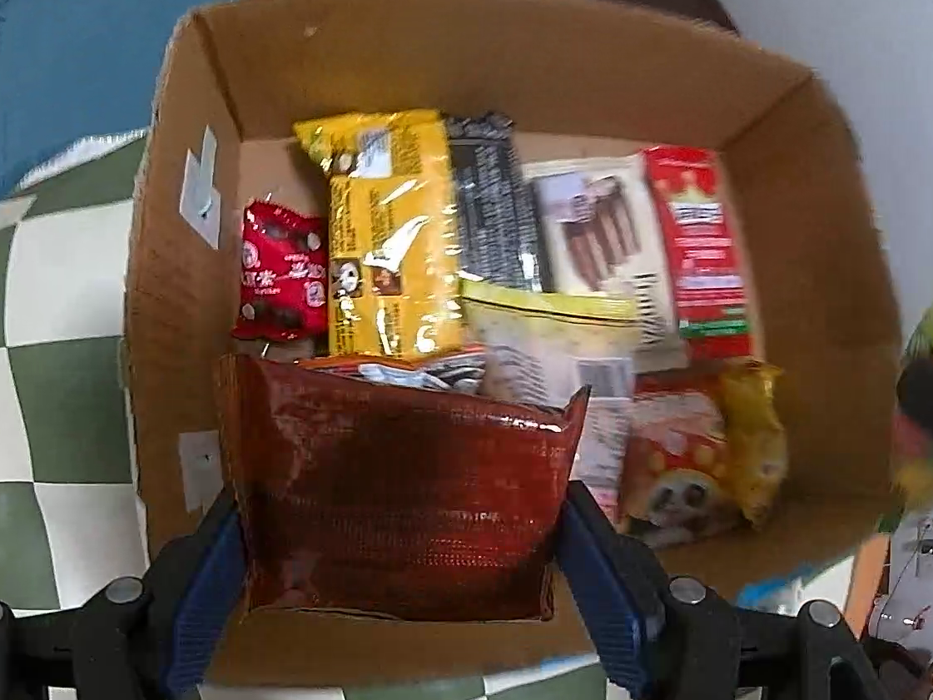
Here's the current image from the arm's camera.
> How wide is the yellow pack at (387, 164), so I know how far to open the claw? In meters, please. Roughly is fine.
~0.06 m.
> dist the yellow pack at (387, 164) to the dark red foil snack bag at (382, 498)? In meters, please. Roughly is fine.
~0.16 m.
> Depth comparison between the yellow pack at (387, 164) and the dark red foil snack bag at (382, 498): which is farther?
The yellow pack.
